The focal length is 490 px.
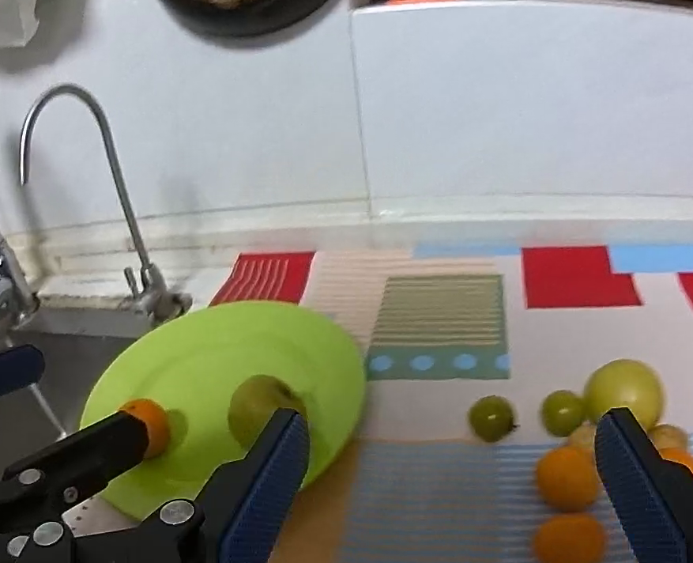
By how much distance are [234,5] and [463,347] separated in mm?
350

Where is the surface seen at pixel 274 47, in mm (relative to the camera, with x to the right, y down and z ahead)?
(-77, -218, 423)

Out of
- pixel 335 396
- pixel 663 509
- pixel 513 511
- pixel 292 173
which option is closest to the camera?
pixel 663 509

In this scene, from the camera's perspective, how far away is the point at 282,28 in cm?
40.6

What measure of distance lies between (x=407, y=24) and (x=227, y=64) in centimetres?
18.0

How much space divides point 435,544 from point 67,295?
559mm

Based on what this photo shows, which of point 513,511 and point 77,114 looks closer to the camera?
point 513,511

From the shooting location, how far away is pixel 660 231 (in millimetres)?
406

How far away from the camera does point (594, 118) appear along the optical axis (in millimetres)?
387

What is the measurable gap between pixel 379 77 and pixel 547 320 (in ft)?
0.858

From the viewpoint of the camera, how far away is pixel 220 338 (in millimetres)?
405

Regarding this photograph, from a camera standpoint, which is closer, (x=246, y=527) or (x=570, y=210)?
(x=246, y=527)

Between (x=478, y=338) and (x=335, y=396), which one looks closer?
(x=335, y=396)

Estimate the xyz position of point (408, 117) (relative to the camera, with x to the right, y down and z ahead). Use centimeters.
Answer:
(5.4, -15.2, 43.2)

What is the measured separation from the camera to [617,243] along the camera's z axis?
421mm

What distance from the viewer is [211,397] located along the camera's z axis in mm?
353

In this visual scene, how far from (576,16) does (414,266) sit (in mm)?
277

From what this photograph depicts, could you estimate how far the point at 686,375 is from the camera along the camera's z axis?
0.284m

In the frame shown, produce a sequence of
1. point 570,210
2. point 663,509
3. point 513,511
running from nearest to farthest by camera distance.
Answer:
point 663,509, point 513,511, point 570,210

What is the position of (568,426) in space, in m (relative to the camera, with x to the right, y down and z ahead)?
(0.130, 0.088, 0.260)

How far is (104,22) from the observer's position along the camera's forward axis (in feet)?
1.440

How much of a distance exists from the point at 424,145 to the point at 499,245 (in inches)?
4.73

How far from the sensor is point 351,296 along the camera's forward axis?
450 millimetres
